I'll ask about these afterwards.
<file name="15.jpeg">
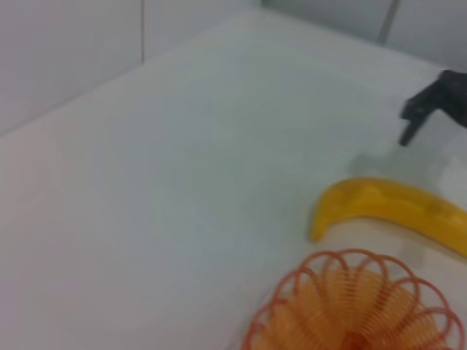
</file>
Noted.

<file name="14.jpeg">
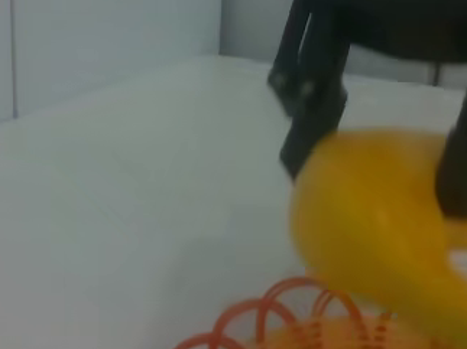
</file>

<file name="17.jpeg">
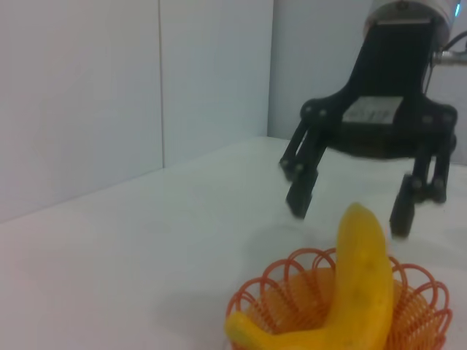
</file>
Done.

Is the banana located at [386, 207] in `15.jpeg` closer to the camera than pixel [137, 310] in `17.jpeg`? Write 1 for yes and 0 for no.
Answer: 0
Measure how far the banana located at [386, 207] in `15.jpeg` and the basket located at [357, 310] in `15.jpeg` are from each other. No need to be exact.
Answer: 14 cm
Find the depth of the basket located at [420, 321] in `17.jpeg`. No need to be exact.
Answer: 32 cm
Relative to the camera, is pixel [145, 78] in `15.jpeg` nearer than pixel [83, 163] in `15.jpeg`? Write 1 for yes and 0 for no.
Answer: 0
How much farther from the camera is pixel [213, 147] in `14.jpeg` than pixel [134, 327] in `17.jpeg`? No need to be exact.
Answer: 37 cm
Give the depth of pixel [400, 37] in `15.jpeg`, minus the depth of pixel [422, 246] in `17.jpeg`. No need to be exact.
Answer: 36 cm
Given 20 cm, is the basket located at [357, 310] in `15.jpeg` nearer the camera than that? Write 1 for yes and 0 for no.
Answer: 0
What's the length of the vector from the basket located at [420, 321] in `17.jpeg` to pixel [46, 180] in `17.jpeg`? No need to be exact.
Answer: 48 cm
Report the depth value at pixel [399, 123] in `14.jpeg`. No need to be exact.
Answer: 84 cm
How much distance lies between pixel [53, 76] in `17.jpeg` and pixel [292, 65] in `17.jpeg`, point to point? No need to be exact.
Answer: 62 cm
